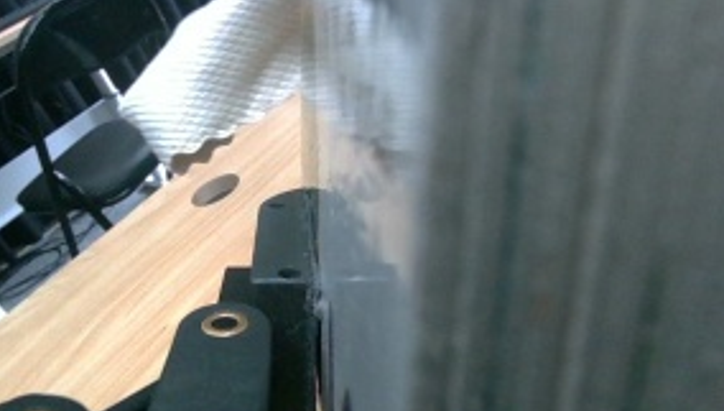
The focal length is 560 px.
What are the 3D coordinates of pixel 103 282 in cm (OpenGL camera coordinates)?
(-21.9, -6.5, -44.5)

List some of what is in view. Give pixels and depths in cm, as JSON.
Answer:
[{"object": "cloth", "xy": [246, 54], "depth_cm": 19.7}, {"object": "stick", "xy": [572, 220], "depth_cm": 4.6}]

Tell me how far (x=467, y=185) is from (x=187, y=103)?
173 millimetres

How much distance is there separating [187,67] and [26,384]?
0.302m

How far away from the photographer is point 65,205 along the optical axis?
109.1cm

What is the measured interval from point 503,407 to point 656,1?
0.034 meters

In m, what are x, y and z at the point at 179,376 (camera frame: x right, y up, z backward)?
(-0.023, -0.021, -0.066)

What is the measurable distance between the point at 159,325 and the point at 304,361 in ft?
1.027

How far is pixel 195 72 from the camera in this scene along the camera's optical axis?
196 mm

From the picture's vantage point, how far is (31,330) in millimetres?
421

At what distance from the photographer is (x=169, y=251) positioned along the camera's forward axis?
0.450 meters

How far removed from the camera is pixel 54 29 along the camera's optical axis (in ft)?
3.300

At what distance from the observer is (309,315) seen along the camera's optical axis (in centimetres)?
9.5

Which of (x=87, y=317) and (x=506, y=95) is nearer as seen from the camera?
(x=506, y=95)

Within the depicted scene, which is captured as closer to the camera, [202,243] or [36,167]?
[202,243]

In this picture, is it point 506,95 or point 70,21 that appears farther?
point 70,21

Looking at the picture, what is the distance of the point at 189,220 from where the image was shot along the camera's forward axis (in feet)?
1.572

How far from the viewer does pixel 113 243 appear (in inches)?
19.58
